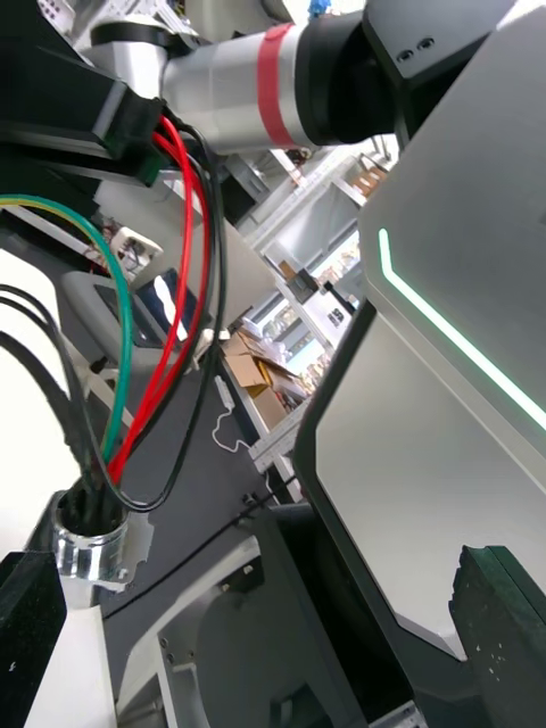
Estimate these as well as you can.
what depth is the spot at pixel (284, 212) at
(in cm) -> Approximately 275.8 centimetres.
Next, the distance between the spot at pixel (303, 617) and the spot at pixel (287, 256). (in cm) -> My estimate is 280.7 centimetres.
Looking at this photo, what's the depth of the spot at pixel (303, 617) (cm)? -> 25.8 centimetres from the camera.
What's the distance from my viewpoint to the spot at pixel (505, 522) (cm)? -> 15.5 centimetres, roughly.
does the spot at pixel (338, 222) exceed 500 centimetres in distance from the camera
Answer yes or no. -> No.
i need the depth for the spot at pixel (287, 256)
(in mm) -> Close to 2933 millimetres.
